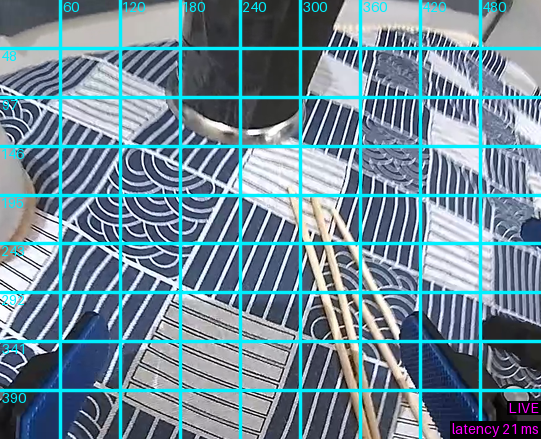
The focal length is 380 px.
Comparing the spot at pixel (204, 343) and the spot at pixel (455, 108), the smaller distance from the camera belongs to the spot at pixel (204, 343).
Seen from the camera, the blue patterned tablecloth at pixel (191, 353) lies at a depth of nineteen centimetres.
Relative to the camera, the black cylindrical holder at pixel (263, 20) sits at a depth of twenty centimetres.
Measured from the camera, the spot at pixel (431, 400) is nine centimetres away.
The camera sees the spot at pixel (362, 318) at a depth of twenty-three centimetres.
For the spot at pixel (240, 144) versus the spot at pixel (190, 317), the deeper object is the spot at pixel (240, 144).
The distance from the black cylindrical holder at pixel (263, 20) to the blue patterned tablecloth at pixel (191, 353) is nineteen centimetres.
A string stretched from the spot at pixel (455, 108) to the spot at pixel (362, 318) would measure thirty-one centimetres.
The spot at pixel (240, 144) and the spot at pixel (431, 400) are twenty-three centimetres apart.
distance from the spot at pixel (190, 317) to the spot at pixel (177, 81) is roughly eighteen centimetres
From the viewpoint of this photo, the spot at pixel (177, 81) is twenty-eight centimetres away.
